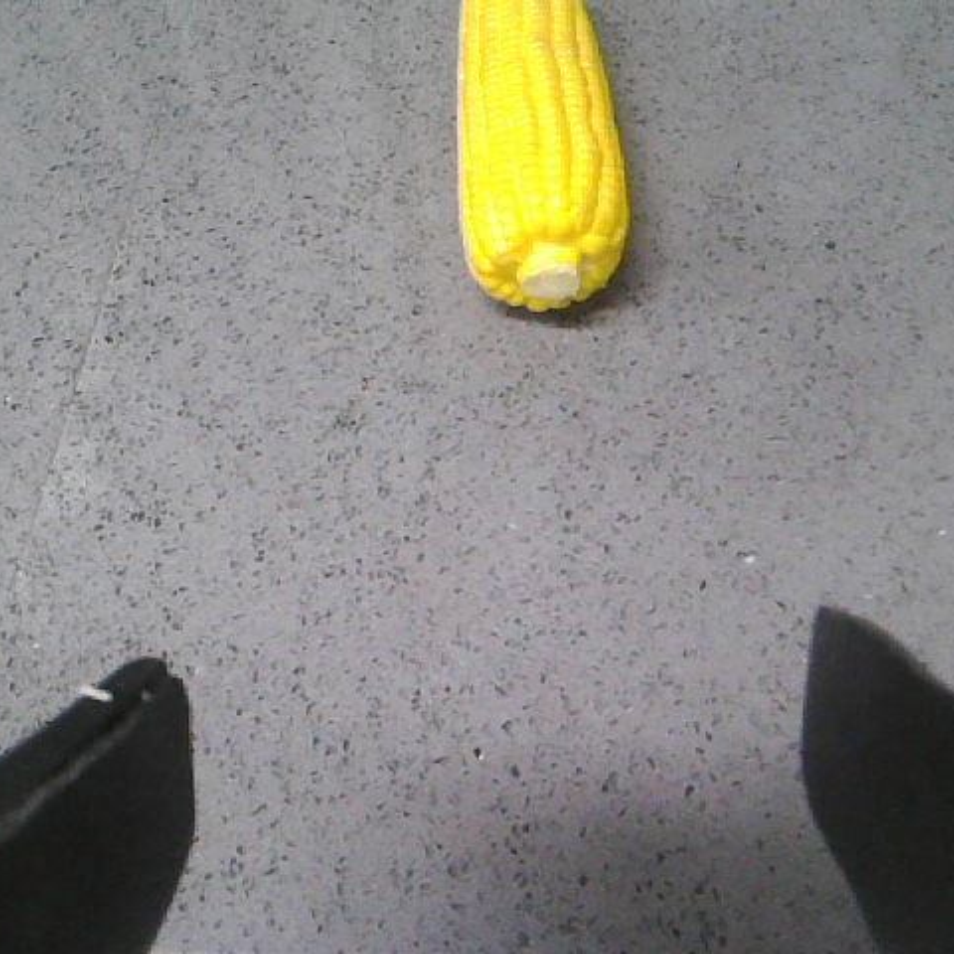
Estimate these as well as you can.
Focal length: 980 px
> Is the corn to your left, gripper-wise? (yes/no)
No
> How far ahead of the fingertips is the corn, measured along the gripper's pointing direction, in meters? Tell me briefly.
Around 0.204 m forward.
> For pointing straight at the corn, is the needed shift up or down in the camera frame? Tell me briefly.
Head up to aim at the corn.
